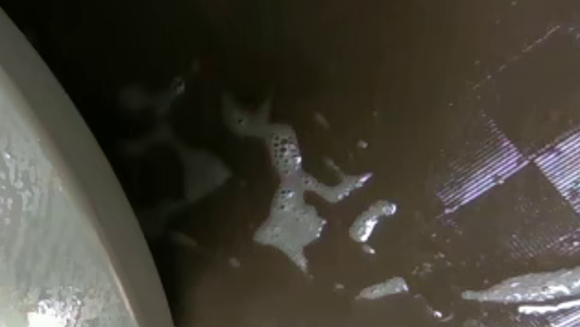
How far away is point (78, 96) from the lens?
0.307ft

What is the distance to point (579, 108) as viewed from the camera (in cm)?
8.6

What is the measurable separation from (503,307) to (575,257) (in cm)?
1.2

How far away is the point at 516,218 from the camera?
0.092 m

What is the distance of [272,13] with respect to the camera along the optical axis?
0.282ft

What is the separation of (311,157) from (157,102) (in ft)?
0.082

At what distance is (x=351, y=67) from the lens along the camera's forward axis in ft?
0.287

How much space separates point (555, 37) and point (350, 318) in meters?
0.051

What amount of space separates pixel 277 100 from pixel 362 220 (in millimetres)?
23

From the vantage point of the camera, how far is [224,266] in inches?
3.99

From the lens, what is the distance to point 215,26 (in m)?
0.087

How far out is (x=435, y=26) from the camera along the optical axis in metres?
0.085

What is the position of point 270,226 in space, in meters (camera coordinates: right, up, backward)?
(-0.003, -0.010, -0.097)

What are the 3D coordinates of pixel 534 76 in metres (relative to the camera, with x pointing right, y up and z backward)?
(0.031, 0.011, -0.086)

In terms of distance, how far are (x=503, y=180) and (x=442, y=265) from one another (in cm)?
1.6

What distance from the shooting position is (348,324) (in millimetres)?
102

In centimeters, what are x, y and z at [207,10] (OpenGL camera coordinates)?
(-1.2, 2.2, -8.7)
